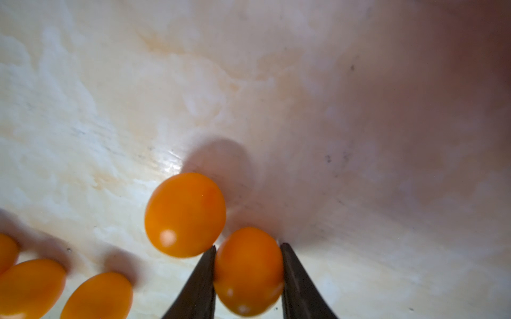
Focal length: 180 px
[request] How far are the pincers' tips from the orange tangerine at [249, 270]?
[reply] 0.025 meters
